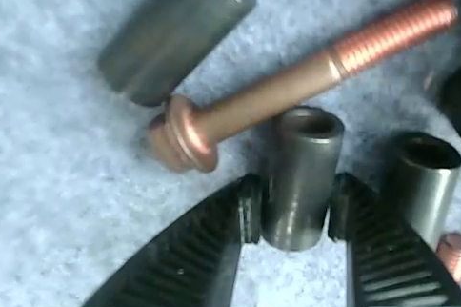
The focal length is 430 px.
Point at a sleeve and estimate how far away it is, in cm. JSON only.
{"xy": [304, 153], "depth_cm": 9.6}
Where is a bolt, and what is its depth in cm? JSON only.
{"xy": [292, 92], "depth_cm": 9.7}
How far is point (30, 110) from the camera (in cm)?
11.1
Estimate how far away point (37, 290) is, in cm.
13.9
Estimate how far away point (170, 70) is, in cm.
9.1
